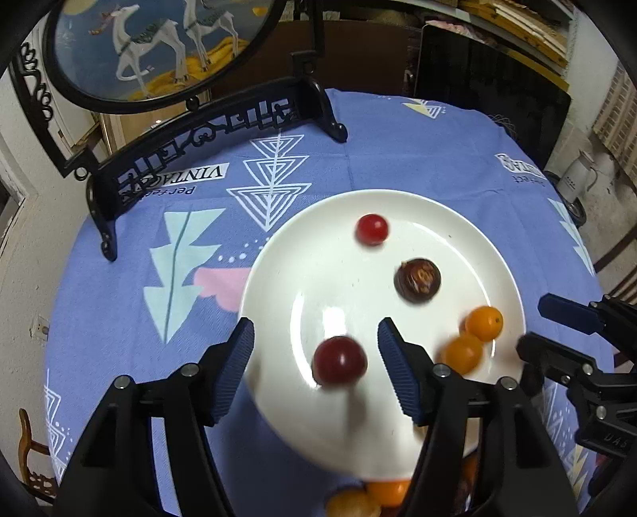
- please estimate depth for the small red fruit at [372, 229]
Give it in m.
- 0.213 meters
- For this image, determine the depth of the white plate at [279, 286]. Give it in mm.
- 200 millimeters
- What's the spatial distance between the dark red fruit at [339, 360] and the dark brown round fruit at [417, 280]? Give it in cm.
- 9.4 centimeters
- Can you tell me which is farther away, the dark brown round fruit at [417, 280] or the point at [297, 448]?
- The dark brown round fruit at [417, 280]
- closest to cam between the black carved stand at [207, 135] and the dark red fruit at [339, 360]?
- The dark red fruit
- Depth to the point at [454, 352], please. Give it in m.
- 0.154 meters
